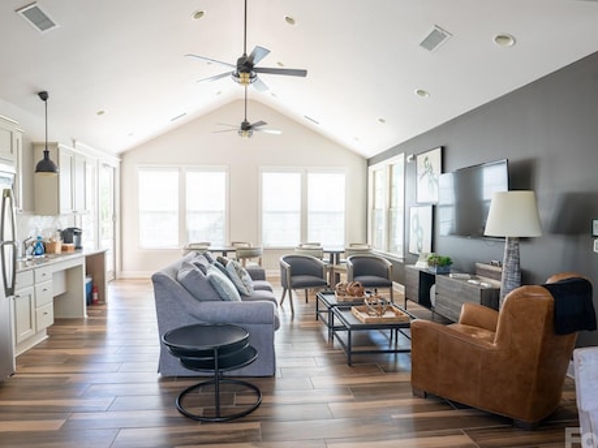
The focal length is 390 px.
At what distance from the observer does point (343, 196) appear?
8875 millimetres

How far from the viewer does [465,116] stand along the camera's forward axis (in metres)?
5.04

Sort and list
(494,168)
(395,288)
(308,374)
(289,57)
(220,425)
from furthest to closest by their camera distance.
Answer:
(395,288)
(289,57)
(494,168)
(308,374)
(220,425)

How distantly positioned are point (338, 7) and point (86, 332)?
456 centimetres

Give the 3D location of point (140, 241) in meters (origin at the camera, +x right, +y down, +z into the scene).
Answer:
(-3.47, 0.38, 8.32)

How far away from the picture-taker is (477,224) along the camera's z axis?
4466 millimetres

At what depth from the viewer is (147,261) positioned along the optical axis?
8.36 meters

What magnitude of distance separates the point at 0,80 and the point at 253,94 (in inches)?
198

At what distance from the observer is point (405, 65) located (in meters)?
4.42

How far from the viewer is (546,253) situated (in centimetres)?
370

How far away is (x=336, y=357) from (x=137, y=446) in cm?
201

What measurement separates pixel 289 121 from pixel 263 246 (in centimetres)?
283

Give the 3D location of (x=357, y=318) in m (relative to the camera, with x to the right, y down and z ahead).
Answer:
(0.56, 0.91, 3.77)

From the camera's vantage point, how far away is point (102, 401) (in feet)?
9.38

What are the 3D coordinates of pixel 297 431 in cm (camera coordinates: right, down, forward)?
(-1, 134, 251)

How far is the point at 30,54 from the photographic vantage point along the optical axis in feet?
11.9

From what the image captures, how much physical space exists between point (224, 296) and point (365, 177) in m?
6.21

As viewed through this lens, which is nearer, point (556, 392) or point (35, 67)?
point (556, 392)

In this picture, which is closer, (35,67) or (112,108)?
(35,67)

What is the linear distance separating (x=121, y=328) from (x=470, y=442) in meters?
3.94

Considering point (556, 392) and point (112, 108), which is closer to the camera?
point (556, 392)

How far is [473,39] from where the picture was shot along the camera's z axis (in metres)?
3.57

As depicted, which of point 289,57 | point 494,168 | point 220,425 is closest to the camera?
point 220,425
